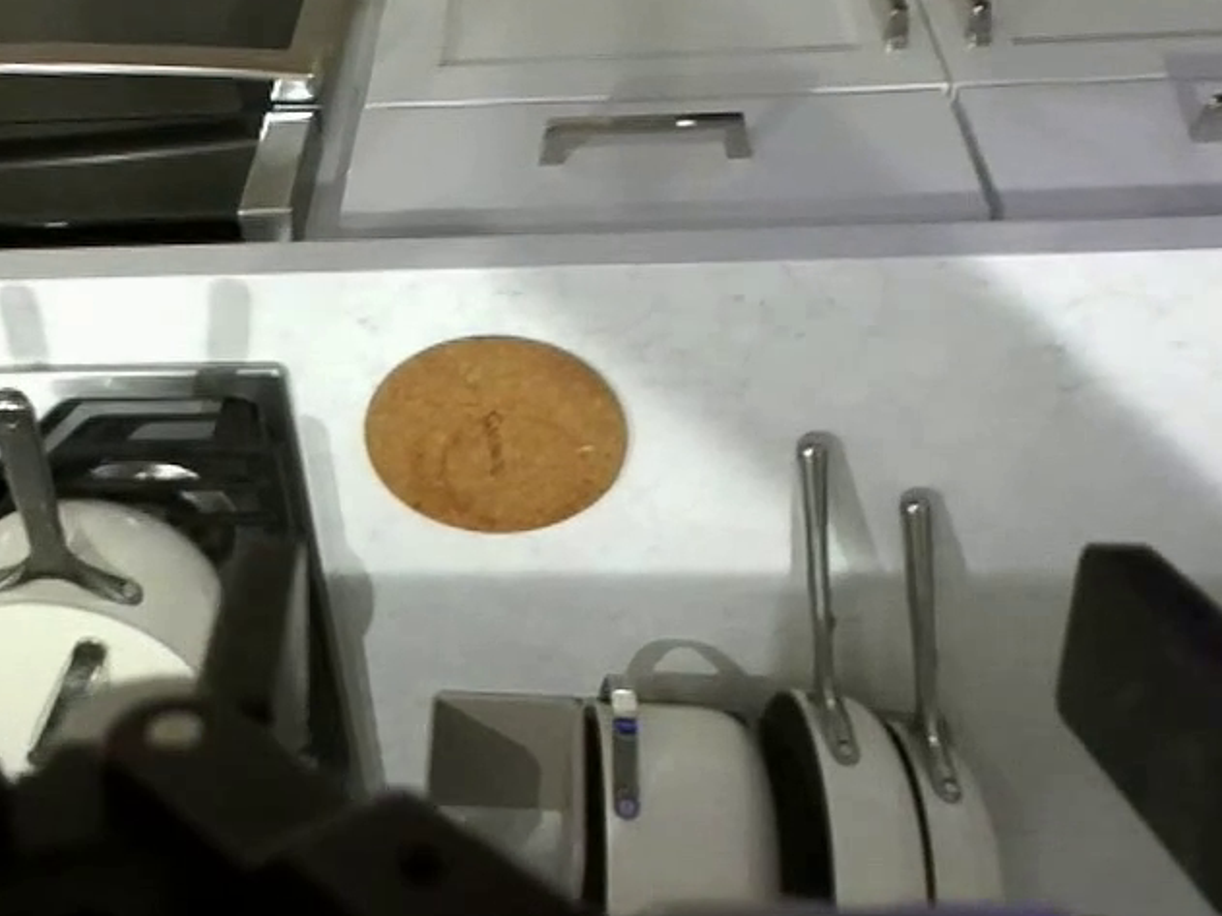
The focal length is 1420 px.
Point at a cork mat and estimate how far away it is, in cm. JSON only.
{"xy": [494, 432], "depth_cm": 98.0}
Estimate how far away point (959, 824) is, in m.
1.012
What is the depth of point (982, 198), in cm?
93.9
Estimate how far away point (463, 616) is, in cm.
112.5
